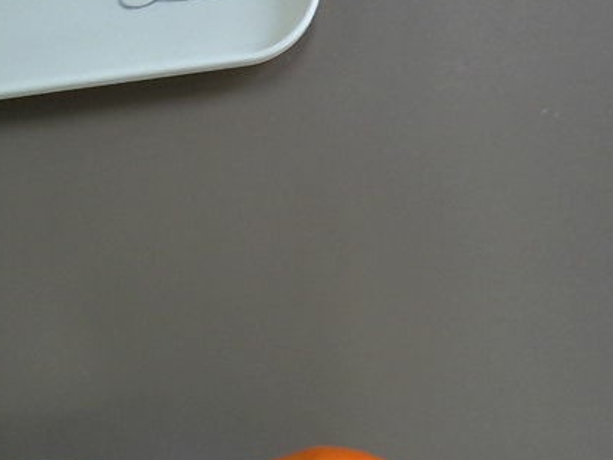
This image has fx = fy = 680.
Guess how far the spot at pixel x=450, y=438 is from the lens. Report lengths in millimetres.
Depth: 275 mm.

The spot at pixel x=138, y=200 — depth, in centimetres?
Roughly 29.3 cm from the viewpoint.

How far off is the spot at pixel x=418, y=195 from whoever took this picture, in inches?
Maybe 11.2 in.

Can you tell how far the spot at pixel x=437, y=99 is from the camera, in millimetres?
289 mm from the camera.

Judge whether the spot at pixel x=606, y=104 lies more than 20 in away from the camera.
no

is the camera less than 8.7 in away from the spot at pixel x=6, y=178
no

